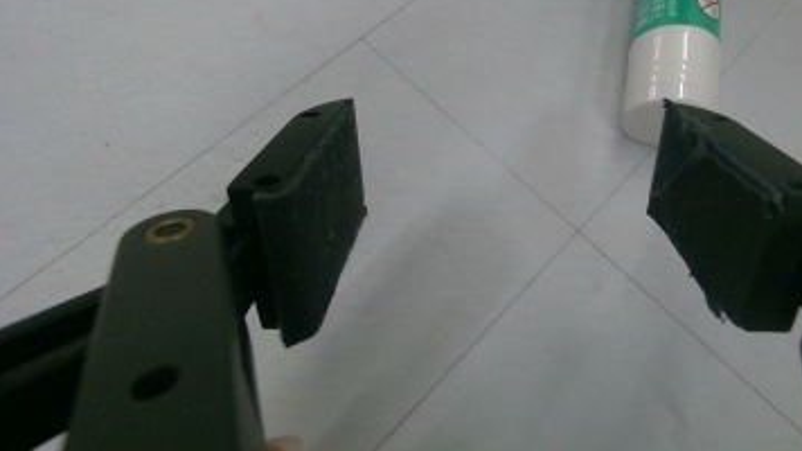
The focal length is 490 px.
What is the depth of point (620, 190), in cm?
14.4
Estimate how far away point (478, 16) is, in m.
0.166
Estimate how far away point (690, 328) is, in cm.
12.9
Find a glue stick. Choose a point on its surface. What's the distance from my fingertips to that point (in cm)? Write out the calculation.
Where the fingertips would meet: pixel (497, 161), depth ≈ 10.8 cm
Glue stick: pixel (676, 30), depth ≈ 13.7 cm
Forward = object depth − fingertip depth = 13.7 − 10.8 = 2.9 cm
Right of the fingertips ≈ 5.2 cm
Down from the fingertips ≈ -3.8 cm
Total distance = √(forward² + right² + down²) = √(2.9² + 5.2² + (-3.8)²) = 7.1 cm
